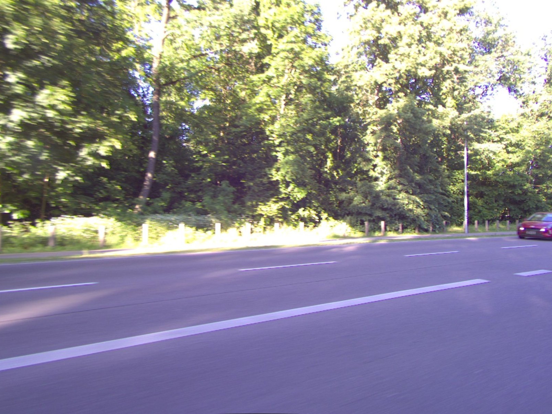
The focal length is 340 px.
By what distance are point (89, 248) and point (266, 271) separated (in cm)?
783

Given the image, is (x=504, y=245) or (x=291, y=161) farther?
(x=291, y=161)

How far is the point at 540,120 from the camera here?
116 feet

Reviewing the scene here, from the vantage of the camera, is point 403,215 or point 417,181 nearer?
point 403,215

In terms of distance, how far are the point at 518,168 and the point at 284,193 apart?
99.7ft

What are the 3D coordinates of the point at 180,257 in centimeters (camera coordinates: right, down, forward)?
(-262, 134, 915)

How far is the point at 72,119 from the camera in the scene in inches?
398

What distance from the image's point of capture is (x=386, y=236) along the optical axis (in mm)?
18486

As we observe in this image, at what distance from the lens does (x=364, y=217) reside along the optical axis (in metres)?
22.6

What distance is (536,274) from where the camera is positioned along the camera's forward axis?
820 centimetres

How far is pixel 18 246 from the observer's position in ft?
38.7

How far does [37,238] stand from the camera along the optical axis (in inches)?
481

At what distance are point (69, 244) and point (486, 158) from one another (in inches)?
1349

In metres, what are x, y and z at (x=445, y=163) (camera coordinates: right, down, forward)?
(15.40, -3.85, 31.65)

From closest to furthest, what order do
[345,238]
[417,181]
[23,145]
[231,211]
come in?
[23,145]
[345,238]
[231,211]
[417,181]

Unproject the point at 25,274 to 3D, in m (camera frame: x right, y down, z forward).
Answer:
(-5.02, 1.30, 6.57)

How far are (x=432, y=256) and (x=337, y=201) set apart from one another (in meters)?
16.7

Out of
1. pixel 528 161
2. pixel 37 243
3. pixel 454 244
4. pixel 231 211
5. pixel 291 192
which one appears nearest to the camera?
pixel 37 243

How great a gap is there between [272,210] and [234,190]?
16.7 feet

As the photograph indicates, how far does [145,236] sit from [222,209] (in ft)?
15.3

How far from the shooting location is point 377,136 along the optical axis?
20.9 m

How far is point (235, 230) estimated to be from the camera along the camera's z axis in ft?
58.9

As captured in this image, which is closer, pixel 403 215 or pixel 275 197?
pixel 275 197
